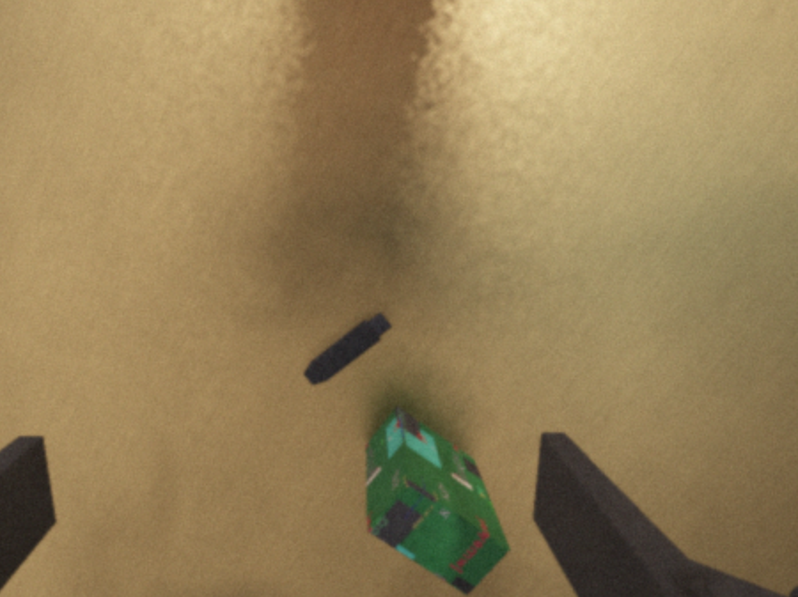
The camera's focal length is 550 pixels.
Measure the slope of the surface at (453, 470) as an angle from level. 90°
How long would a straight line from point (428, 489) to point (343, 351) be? 69 mm
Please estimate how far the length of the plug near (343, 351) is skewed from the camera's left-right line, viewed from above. 38°
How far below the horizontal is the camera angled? 77°
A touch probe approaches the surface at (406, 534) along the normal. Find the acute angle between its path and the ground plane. 90°
